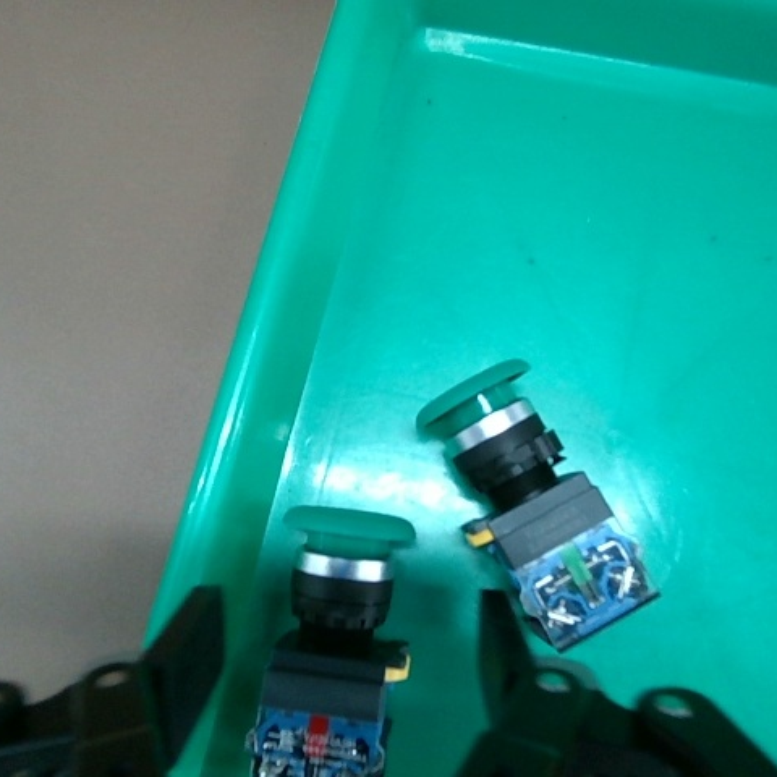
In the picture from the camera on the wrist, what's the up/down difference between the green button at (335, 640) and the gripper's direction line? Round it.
down by 0.01 metres
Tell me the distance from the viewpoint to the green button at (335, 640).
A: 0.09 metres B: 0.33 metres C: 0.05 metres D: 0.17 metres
D
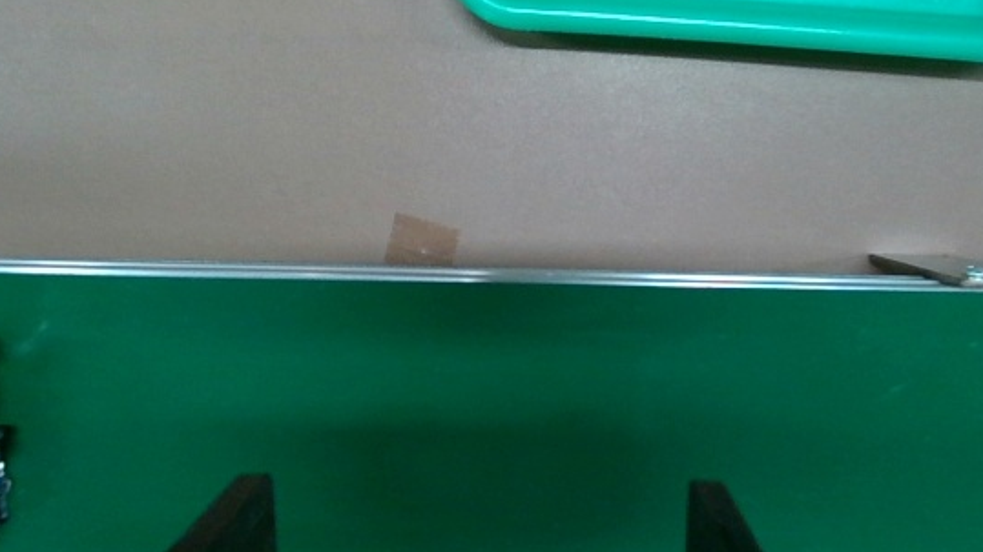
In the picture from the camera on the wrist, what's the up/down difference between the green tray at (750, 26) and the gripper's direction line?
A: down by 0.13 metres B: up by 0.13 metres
B
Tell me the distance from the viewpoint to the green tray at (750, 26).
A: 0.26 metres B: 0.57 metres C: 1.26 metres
A
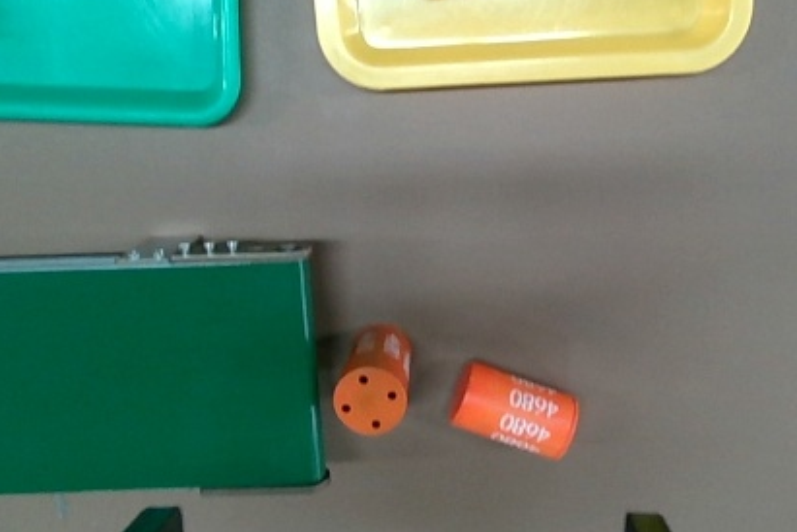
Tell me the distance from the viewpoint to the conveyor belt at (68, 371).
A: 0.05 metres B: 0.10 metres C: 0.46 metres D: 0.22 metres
C
